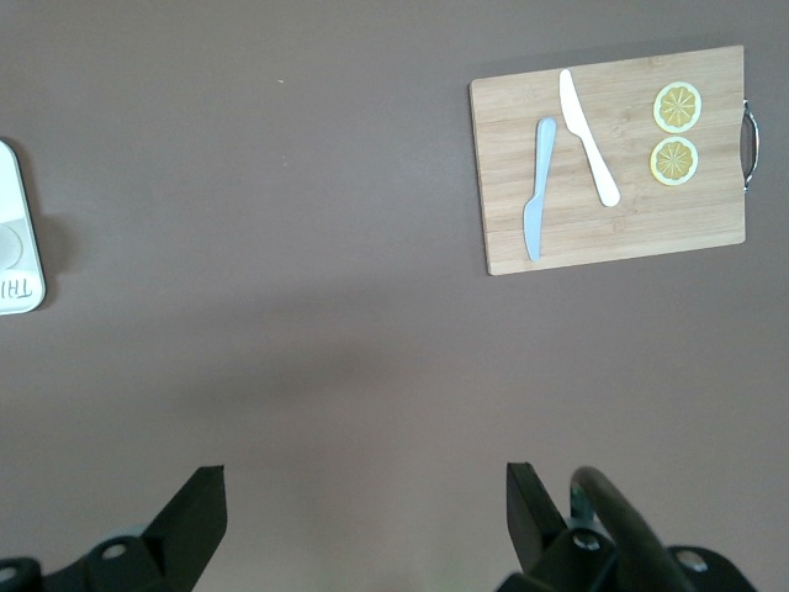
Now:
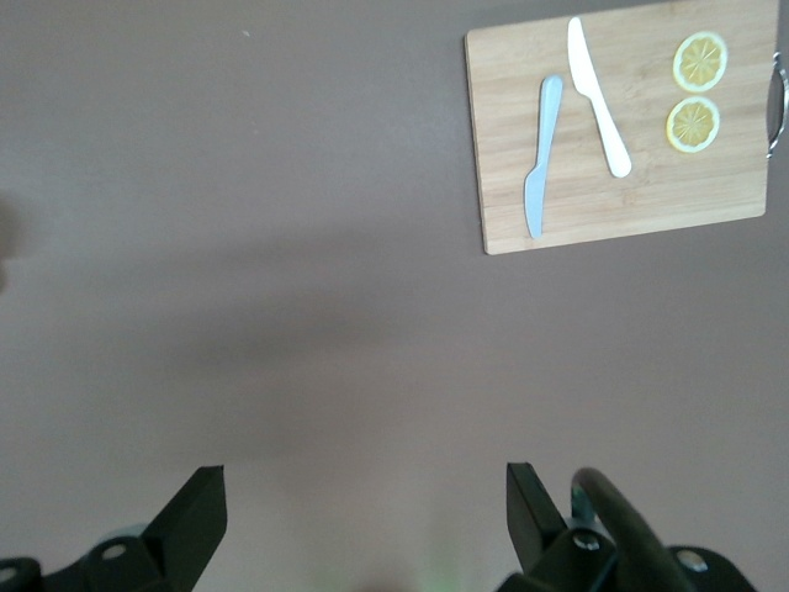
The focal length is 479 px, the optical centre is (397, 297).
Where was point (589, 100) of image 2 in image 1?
[580, 139]
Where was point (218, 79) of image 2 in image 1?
[255, 119]
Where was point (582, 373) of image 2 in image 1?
[581, 388]
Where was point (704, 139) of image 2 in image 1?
[685, 174]
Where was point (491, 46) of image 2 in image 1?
[492, 92]
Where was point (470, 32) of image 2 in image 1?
[474, 81]
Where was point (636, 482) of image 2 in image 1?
[636, 498]
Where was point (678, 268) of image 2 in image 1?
[667, 290]
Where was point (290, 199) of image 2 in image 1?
[313, 223]
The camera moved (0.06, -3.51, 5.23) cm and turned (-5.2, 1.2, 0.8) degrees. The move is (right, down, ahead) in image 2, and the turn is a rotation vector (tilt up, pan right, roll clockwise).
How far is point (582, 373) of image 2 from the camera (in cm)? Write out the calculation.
Same point in image 1: (581, 388)
Lens distortion: small
Without the rotation = (581, 388) rotated by (5.2, -1.2, -0.8) degrees = (568, 341)
Parallax in y = 341 - 373 = -32 px
Pixels from centre = 341 - 297 = 44 px
Depth = (focal length · move down - pixels from centre · move ahead) / parallax = (479 · (-3.51) - 44 · 5.23) / (-32) = (-1681.29 - 230.12) / (-32) = -1911.41 / (-32) = 59.7 cm
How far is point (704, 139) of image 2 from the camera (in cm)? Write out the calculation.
Same point in image 1: (685, 174)
Lens distortion: small
Without the rotation = (685, 174) rotated by (5.2, -1.2, -0.8) degrees = (677, 124)
Parallax in x = 677 - 704 = -27 px
Pixels from centre = 677 - 397 = 280 px
Depth = (focal length · move right - pixels from centre · move ahead) / parallax = (479 · 0.06 - 280 · 5.23) / (-27) = (28.74 - 1464.4) / (-27) = -1435.66 / (-27) = 53.2 cm
